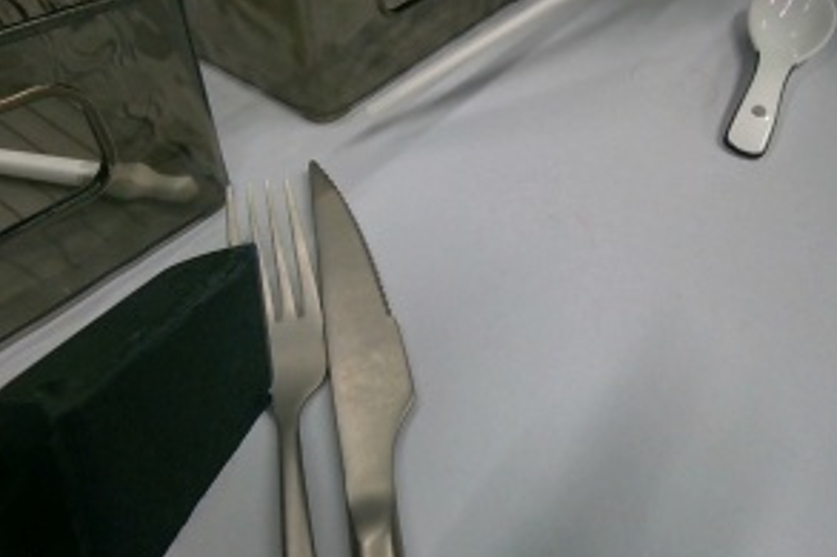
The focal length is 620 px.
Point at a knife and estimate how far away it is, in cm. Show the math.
Location: (369, 364)
Opposite edges: (329, 368), (403, 359)
Size in the image = √((403 − 329)² + (368 − 359)²) = 75 px
Real size ≈ 2.0 cm
Distance = focal length × real size ÷ size in the image = 620 × 2.0 ÷ 75 = 16.5 cm
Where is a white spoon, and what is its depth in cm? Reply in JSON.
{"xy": [792, 12], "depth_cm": 30.9}
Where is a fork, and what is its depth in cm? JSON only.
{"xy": [292, 318], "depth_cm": 17.9}
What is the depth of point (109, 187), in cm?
16.7
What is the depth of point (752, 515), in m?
0.155
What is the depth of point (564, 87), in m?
0.271
